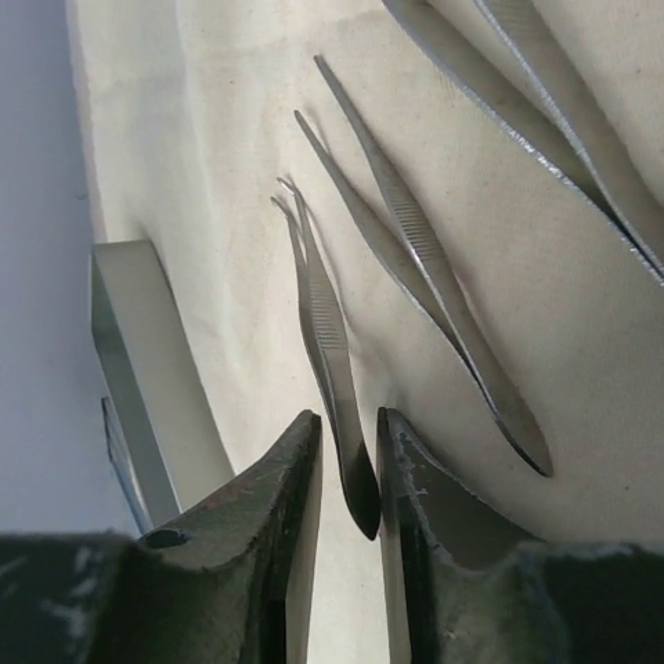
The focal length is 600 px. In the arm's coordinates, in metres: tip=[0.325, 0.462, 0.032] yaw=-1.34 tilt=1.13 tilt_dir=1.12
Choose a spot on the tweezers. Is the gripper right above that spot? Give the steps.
Tweezers: at (411, 255)
Spot straight below the gripper: (349, 418)
Offset right in the image ≈ 0.026 m
Offset up in the image ≈ 0.044 m
Image right, in the arm's axes = (cos(yaw), sin(yaw)) = (cos(-1.34), sin(-1.34)) = (0.229, -0.973)
Image up, in the arm's axes = (-sin(yaw), cos(yaw)) = (0.973, 0.229)
Move = offset right * image right + offset up * image up = 0.026 * (0.229, -0.973) + 0.044 * (0.973, 0.229) = (0.049, -0.015) m
New position = tip + move = (0.325, 0.462) + (0.049, -0.015) = (0.374, 0.447) m
Distance to move = sqrt(0.049^2 + (-0.015)^2) = 0.051 m
Lined up (within 0.02 m)? 0.051 >= 0.02, so no
